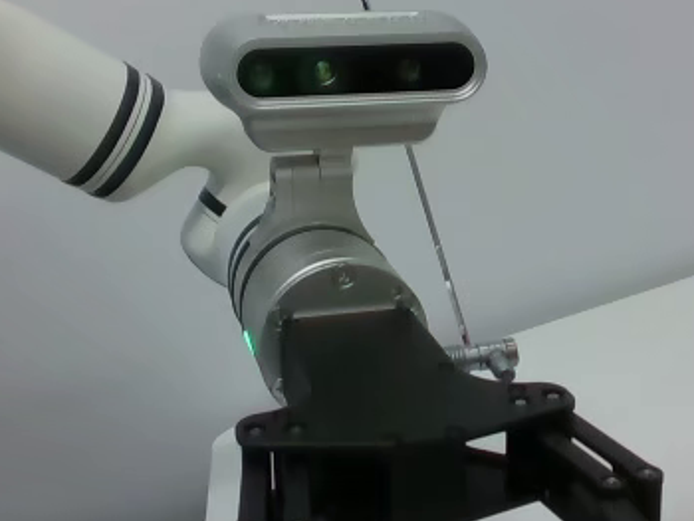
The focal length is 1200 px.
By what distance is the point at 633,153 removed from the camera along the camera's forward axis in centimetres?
84.7

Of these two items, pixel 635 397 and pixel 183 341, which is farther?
pixel 183 341

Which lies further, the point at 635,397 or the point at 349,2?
the point at 349,2

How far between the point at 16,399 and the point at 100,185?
1.281 feet

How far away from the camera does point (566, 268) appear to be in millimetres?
858

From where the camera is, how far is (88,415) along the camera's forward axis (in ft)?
2.742

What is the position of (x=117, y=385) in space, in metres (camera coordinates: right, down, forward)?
(-0.156, 0.085, 0.833)

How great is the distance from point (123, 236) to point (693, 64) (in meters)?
0.413

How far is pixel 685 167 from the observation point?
2.793 feet

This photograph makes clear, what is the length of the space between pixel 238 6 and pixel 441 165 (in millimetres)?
176

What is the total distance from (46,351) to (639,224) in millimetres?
423

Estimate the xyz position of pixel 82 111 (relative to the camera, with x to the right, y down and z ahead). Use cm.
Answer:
(-10.2, -5.8, 46.8)

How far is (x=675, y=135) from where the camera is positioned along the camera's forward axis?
33.32 inches

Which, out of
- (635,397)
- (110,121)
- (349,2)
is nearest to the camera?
(110,121)

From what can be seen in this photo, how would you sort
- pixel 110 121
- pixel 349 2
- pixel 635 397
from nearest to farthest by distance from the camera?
pixel 110 121, pixel 635 397, pixel 349 2

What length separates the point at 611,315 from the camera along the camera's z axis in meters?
0.828

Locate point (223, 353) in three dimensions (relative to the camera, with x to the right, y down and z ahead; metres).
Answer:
(-0.085, 0.064, 0.834)

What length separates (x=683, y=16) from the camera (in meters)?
0.831

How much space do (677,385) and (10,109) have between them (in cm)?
38.5

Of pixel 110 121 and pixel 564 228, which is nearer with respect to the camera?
pixel 110 121

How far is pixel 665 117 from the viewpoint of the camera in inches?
33.20

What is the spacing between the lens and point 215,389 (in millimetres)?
839

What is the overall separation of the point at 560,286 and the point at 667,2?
21.3 centimetres
